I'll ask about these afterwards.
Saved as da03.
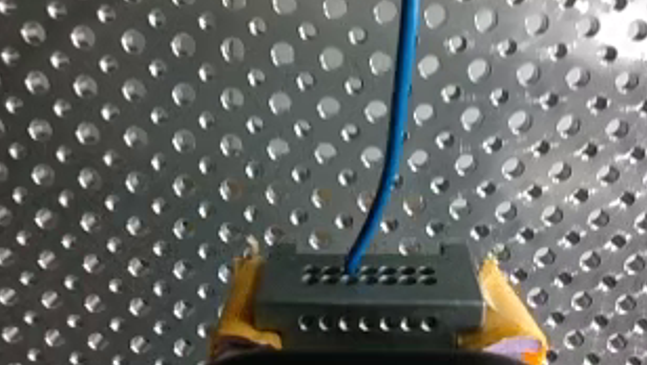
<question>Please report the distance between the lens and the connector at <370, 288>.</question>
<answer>About 4.5 inches.</answer>
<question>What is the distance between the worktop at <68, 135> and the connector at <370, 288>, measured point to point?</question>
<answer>About 7.9 inches.</answer>
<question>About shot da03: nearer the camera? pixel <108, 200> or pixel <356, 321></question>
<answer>Pixel <356, 321>.</answer>
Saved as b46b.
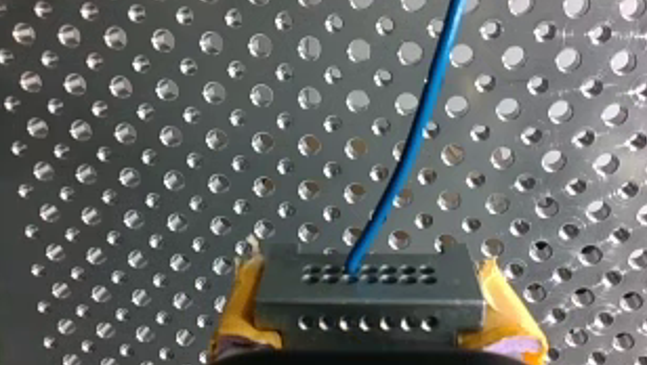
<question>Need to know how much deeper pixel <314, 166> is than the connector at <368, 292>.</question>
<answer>About 6.1 inches.</answer>
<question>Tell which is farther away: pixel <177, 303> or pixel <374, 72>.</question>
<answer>Pixel <177, 303>.</answer>
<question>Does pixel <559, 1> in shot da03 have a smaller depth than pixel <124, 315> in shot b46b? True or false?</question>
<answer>True.</answer>
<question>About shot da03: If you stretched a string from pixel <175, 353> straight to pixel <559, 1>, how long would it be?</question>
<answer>About 9.0 inches.</answer>
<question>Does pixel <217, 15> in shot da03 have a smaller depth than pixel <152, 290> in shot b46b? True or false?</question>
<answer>True.</answer>
